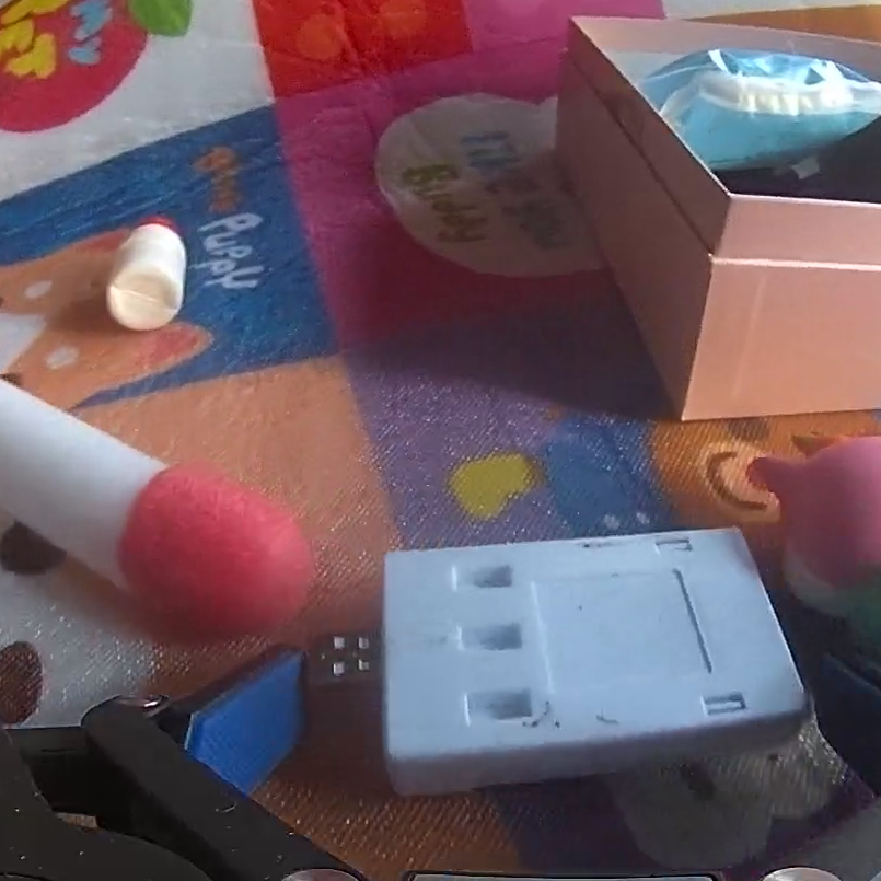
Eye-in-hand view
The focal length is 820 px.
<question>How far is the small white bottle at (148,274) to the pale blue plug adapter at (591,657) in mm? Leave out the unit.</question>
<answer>192</answer>
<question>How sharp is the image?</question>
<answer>The image is somewhat soft and grainy, with little fine detail.</answer>
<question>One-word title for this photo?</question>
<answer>Playmat</answer>
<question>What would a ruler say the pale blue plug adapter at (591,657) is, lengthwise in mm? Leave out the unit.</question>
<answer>70</answer>
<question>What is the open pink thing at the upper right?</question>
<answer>It is an open box with a blue item in clear wrapping inside.</answer>
